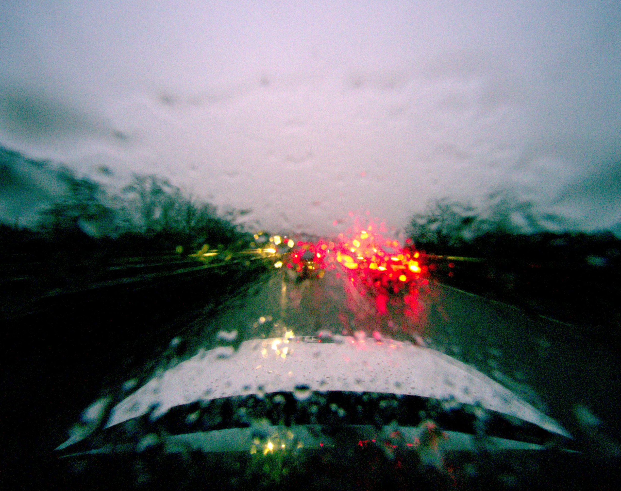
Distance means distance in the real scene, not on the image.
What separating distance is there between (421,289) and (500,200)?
41.5 feet

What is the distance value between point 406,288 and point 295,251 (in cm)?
520

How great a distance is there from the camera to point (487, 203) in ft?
55.6

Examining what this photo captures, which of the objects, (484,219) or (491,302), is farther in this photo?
(484,219)

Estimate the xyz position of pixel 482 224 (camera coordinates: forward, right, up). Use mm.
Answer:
(15949, 11627, 1372)

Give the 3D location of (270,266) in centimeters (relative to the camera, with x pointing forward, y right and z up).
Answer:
(1561, -265, -138)

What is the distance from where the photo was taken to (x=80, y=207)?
35736 millimetres

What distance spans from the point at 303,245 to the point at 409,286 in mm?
4985

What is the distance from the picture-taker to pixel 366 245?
18880mm

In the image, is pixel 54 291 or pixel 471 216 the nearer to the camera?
pixel 54 291

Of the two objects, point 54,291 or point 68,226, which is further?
point 68,226

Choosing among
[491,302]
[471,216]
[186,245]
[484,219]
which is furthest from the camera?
[186,245]

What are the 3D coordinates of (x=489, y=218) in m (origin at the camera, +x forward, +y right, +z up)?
(16.07, 12.14, 1.79)

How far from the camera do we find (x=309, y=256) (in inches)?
444

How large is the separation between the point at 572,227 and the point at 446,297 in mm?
8150

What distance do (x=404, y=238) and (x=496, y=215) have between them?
11616 millimetres

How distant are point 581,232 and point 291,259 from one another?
1138 cm

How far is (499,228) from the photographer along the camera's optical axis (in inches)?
672

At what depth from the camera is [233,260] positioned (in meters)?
9.84

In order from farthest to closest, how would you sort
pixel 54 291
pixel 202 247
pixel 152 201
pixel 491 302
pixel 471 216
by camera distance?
1. pixel 152 201
2. pixel 202 247
3. pixel 471 216
4. pixel 491 302
5. pixel 54 291

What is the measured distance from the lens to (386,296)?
8778mm

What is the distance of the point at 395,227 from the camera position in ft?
29.1

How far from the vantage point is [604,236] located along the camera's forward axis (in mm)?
9368
